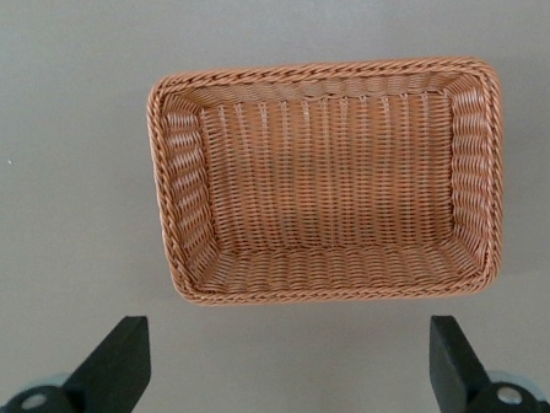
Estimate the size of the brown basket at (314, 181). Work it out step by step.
Actual span ≈ 33.5 cm
Endpoints: (157, 188), (500, 174)
Span in pixels = √((500 − 157)² + (188 − 174)²) = 343 px
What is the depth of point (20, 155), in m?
0.535
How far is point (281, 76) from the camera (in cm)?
45.4
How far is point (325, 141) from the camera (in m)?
0.519
